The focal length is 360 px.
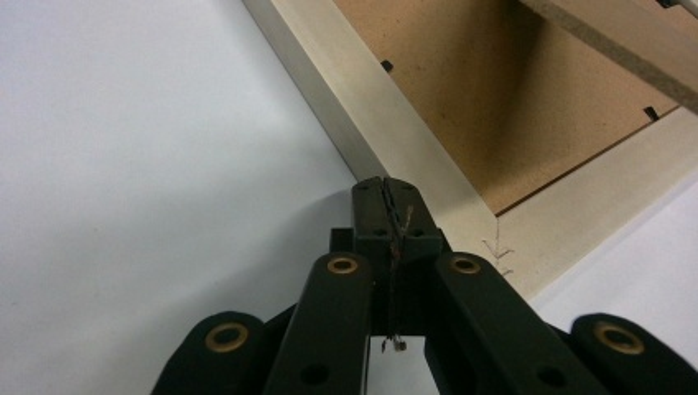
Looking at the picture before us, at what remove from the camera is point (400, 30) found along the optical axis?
175 millimetres

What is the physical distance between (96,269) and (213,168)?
0.051 m

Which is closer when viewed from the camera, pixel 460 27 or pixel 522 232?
pixel 522 232

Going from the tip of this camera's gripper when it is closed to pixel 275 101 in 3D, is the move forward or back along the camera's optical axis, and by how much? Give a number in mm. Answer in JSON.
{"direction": "forward", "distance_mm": 43}

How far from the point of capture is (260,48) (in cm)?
16.6

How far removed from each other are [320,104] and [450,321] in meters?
0.102

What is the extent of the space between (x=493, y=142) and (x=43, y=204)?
0.179 meters

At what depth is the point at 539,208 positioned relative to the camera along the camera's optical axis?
0.429 feet

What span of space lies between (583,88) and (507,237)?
0.422ft

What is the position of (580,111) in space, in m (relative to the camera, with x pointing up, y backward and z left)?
(0.045, -0.183, -0.121)

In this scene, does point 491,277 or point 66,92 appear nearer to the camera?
point 491,277

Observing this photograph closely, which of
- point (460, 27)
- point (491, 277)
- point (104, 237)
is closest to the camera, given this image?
point (491, 277)

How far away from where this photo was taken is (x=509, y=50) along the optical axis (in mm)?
192

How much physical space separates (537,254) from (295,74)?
11.7cm

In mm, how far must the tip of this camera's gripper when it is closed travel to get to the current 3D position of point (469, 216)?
29

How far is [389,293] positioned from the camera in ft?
0.260

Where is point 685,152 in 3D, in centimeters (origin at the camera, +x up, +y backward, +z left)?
(2.2, -17.2, -16.5)

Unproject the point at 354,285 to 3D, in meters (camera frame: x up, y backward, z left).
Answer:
(-0.016, -0.066, -0.001)

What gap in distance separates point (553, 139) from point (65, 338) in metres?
0.209

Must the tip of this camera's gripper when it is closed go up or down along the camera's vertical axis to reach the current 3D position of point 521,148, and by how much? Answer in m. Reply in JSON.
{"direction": "up", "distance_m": 0.029}

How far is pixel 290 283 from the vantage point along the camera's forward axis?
127 mm

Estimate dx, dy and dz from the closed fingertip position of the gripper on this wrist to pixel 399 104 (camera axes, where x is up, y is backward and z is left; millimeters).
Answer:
(41, -21, -9)

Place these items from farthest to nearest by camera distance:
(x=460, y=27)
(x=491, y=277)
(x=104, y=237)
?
(x=460, y=27)
(x=104, y=237)
(x=491, y=277)

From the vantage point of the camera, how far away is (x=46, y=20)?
0.148 metres

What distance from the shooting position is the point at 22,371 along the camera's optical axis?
103 mm

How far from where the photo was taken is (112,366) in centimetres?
10.6
